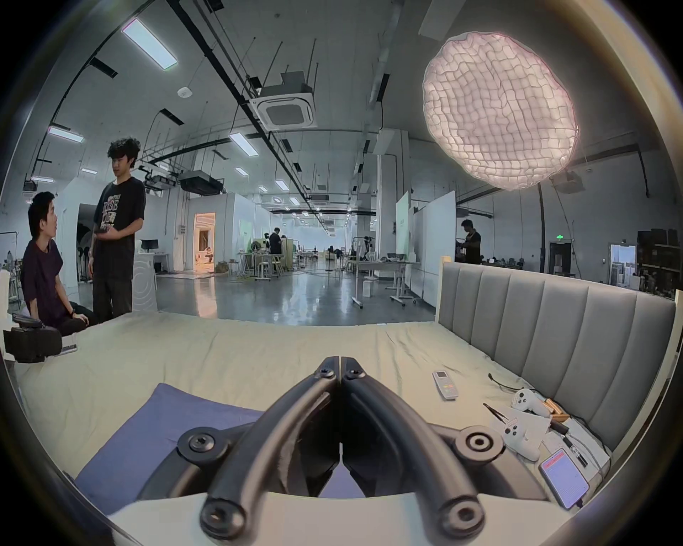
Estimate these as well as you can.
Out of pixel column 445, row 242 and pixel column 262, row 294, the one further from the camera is pixel column 262, row 294.
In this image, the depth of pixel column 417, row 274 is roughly 386cm.
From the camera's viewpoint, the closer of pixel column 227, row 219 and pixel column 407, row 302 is pixel column 407, row 302.
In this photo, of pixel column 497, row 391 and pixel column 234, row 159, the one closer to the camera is pixel column 497, row 391.
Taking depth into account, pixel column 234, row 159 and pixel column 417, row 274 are 722cm apart.
